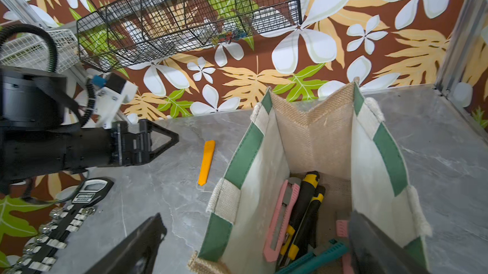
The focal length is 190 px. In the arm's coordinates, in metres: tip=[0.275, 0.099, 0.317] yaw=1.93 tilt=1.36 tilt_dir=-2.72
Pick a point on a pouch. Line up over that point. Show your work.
Pouch: pixel (311, 131)
Going straight down, the gripper lands: below the picture
Gap right in the picture ≈ 0.059 m
Gap up in the picture ≈ 0.170 m
Picture right, in the arm's axes = (cos(yaw), sin(yaw)) = (cos(1.93), sin(1.93)) = (-0.352, 0.936)
Picture up, in the arm's axes = (-sin(yaw), cos(yaw)) = (-0.936, -0.352)
Move = gap right × picture right + gap up × picture up = 0.059 × (-0.352, 0.936) + 0.170 × (-0.936, -0.352) = (-0.180, -0.005) m
New position = tip + move = (0.275, 0.099) + (-0.180, -0.005) = (0.095, 0.094) m
Length of the move = √((-0.180)² + (-0.005)²) = 0.180 m
Lined up before moving (within 0.02 m)? 0.180 ≥ 0.02, so no
